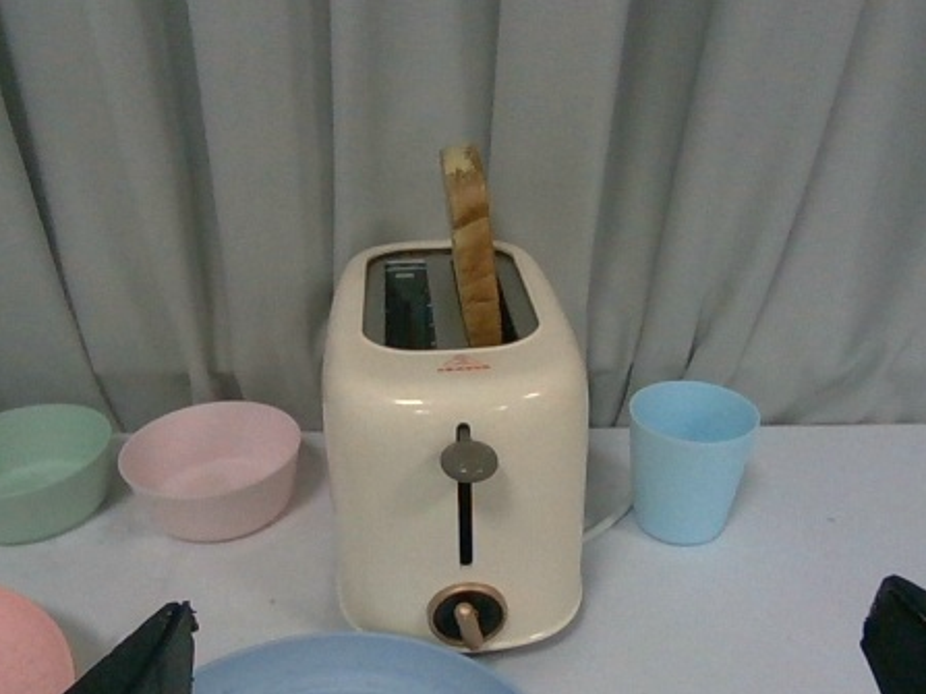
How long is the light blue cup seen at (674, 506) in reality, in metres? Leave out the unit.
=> 0.101
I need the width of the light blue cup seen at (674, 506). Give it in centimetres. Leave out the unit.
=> 6.3
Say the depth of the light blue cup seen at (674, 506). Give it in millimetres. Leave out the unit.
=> 495
